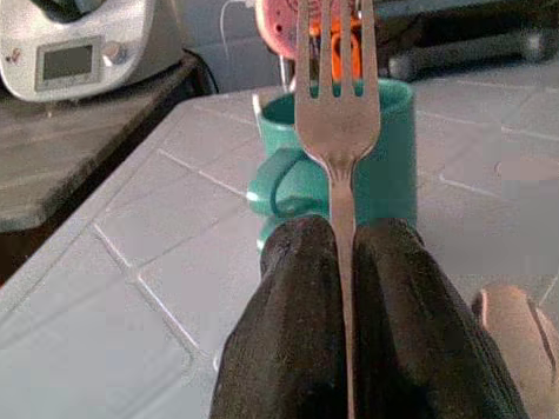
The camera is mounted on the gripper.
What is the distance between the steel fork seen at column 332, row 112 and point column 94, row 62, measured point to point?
~745 mm.
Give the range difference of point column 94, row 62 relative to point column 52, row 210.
~310 mm.
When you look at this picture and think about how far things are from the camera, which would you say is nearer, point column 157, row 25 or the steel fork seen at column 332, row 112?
The steel fork seen at column 332, row 112.
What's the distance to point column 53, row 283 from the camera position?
~316 mm.
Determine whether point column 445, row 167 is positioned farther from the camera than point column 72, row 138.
Nope.
